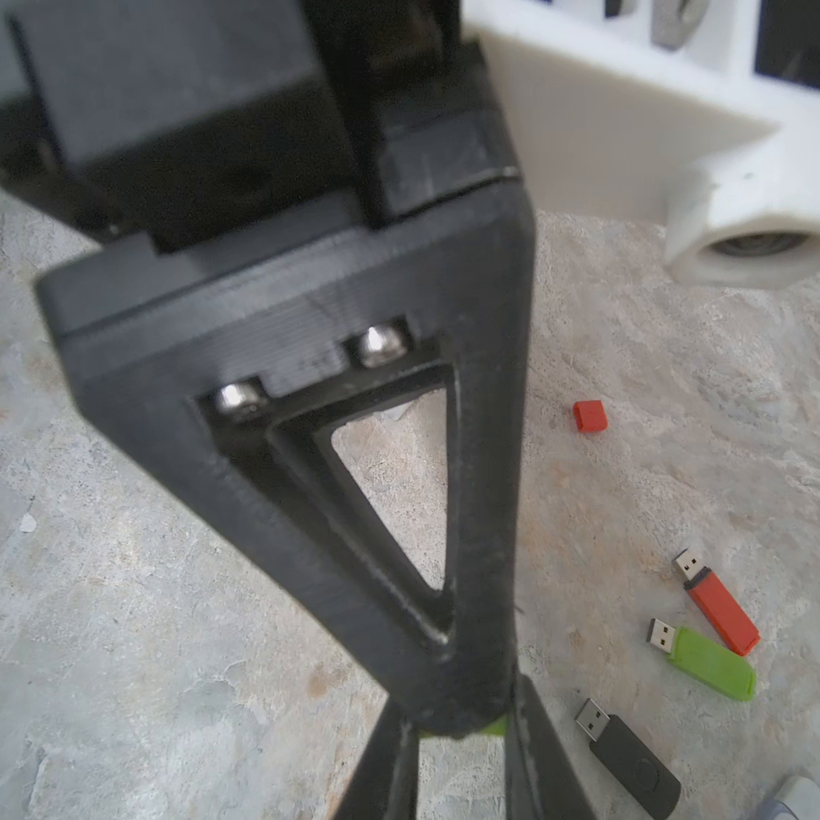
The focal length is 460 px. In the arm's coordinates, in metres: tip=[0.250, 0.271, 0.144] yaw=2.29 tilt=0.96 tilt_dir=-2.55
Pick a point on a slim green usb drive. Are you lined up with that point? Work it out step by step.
Slim green usb drive: pixel (695, 656)
Spot straight below the gripper: (463, 697)
Offset right in the picture ≈ 0.143 m
Offset up in the picture ≈ 0.017 m
Picture right, in the arm's axes = (cos(yaw), sin(yaw)) = (cos(2.29), sin(2.29)) = (-0.659, 0.752)
Picture up, in the arm's axes = (-sin(yaw), cos(yaw)) = (-0.752, -0.659)
Move = offset right · picture right + offset up · picture up = 0.143 · (-0.659, 0.752) + 0.017 · (-0.752, -0.659) = (-0.107, 0.096) m
Target = tip + move = (0.250, 0.271) + (-0.107, 0.096) = (0.143, 0.367) m
Distance to move = √((-0.107)² + 0.096²) = 0.144 m
Lined up (within 0.02 m)? 0.144 ≥ 0.02, so no
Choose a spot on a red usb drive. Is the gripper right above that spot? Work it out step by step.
Red usb drive: pixel (705, 588)
Spot straight below the gripper: (463, 697)
Offset right in the picture ≈ 0.155 m
Offset up in the picture ≈ 0.049 m
Picture right, in the arm's axes = (cos(yaw), sin(yaw)) = (cos(2.29), sin(2.29)) = (-0.659, 0.752)
Picture up, in the arm's axes = (-sin(yaw), cos(yaw)) = (-0.752, -0.659)
Move = offset right · picture right + offset up · picture up = 0.155 · (-0.659, 0.752) + 0.049 · (-0.752, -0.659) = (-0.139, 0.084) m
Target = tip + move = (0.250, 0.271) + (-0.139, 0.084) = (0.111, 0.355) m
Distance to move = √((-0.139)² + 0.084²) = 0.162 m
Lined up (within 0.02 m)? 0.162 ≥ 0.02, so no
